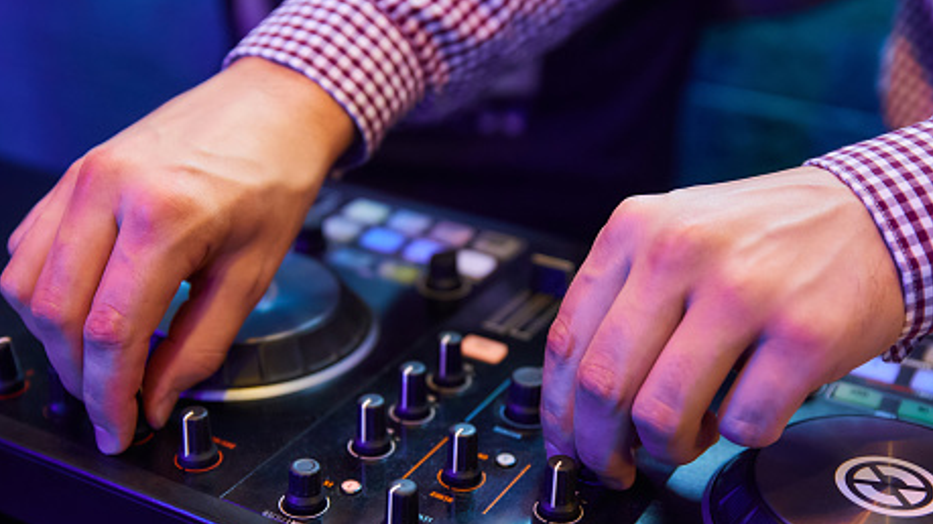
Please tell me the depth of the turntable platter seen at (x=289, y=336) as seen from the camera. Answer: Approximately 54.9 centimeters.
